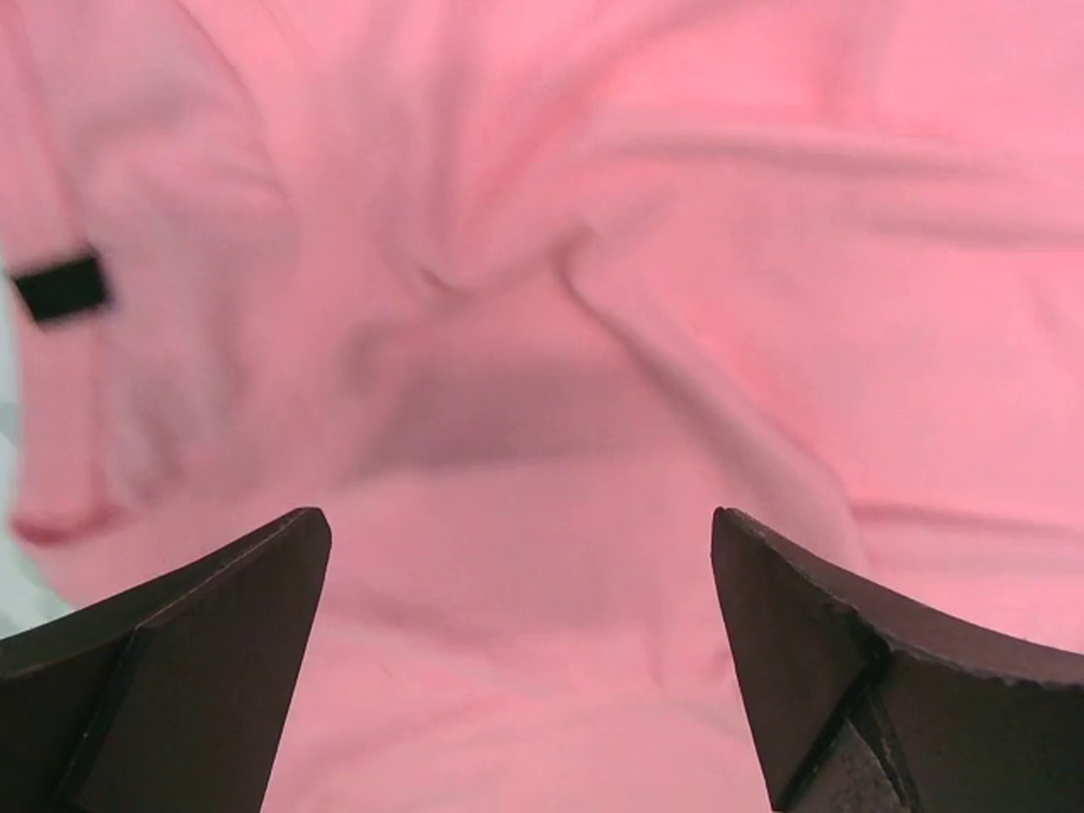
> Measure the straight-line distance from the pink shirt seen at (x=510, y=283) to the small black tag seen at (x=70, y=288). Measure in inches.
5 in
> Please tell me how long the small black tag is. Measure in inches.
1 in
